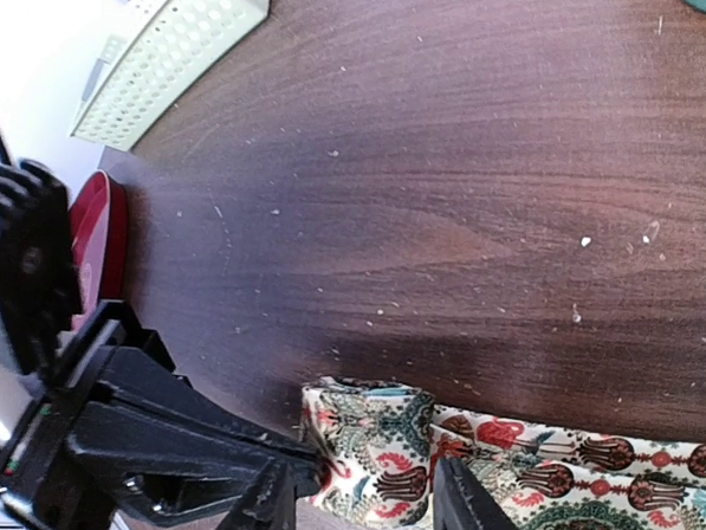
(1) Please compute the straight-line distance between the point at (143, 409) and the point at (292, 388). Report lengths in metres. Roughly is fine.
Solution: approximately 0.08 m
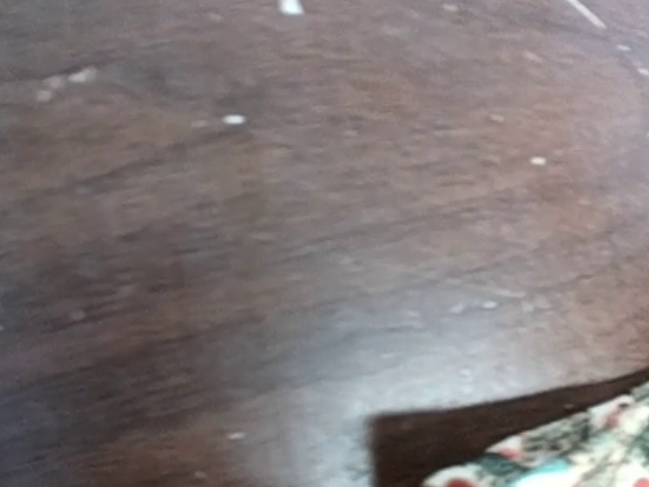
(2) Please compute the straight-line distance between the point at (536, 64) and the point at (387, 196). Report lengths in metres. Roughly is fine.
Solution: approximately 0.04 m
